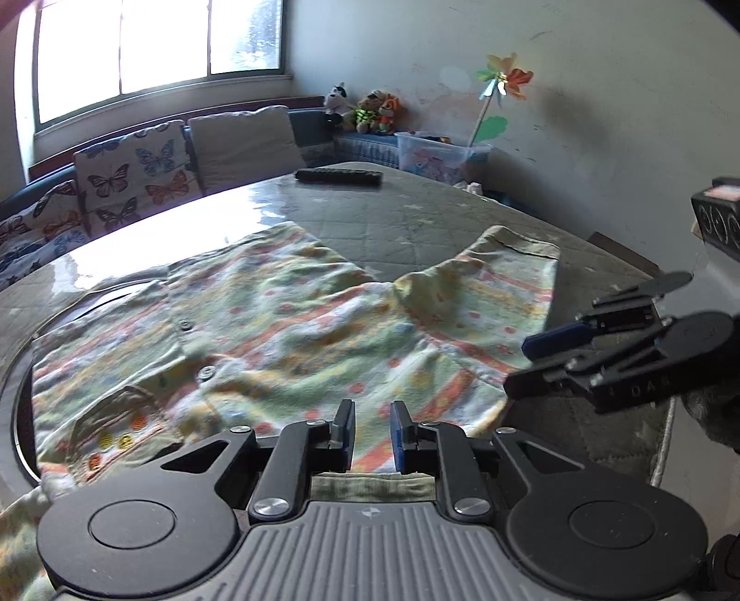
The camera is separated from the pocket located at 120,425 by 179 millimetres.
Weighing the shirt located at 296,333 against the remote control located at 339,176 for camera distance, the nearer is the shirt.
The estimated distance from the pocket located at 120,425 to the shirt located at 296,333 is 149 millimetres.
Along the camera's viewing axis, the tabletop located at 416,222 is 454 millimetres out.
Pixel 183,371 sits 222 millimetres from the camera.
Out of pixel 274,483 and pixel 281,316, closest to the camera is pixel 274,483.
